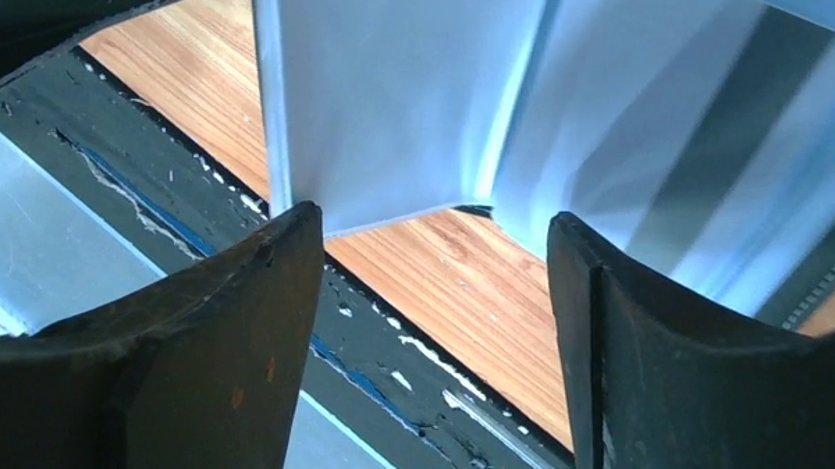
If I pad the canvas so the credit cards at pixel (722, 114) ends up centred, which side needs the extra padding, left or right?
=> right
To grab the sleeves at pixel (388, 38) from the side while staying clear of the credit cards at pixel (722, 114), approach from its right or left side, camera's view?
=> left
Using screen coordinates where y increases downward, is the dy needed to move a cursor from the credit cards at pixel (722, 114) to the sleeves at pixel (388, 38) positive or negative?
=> negative
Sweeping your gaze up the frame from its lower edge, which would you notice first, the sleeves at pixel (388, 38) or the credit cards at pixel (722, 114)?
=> the credit cards
